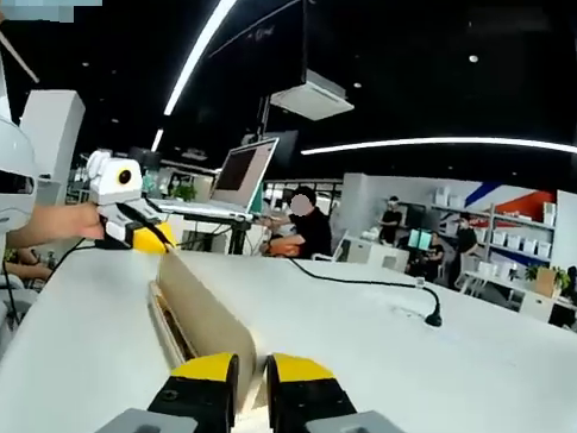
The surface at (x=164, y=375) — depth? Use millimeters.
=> 149 millimeters
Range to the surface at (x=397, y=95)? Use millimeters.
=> 2965 millimeters
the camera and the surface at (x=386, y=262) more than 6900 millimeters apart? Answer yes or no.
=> no
